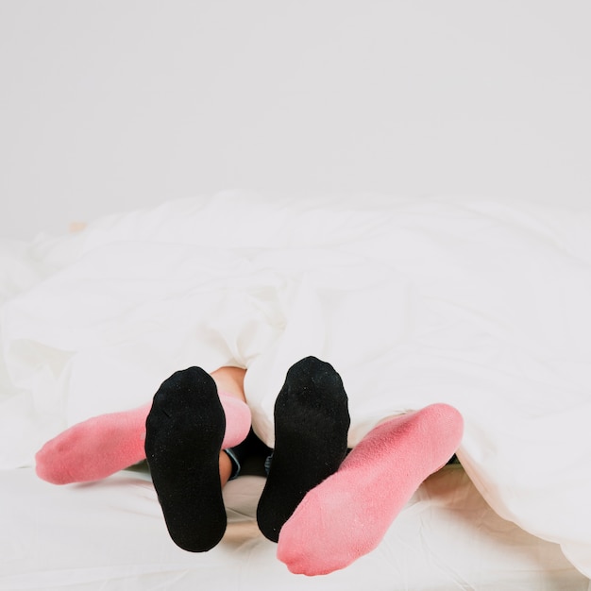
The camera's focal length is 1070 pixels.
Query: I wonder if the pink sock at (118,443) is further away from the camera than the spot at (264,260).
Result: no
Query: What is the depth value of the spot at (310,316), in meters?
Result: 1.343 meters
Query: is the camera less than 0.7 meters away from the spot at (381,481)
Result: no
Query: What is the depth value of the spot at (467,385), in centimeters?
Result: 125.0 centimeters
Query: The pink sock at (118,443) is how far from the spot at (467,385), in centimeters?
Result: 41.1 centimeters
